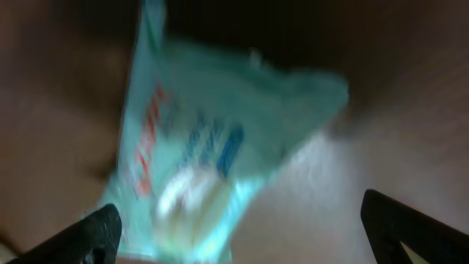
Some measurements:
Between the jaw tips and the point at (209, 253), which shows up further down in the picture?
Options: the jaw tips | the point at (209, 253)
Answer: the point at (209, 253)
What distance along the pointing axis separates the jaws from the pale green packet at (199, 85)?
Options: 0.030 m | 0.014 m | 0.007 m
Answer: 0.030 m
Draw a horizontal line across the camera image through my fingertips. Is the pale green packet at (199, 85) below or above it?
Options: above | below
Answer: above
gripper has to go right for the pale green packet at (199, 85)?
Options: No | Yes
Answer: No
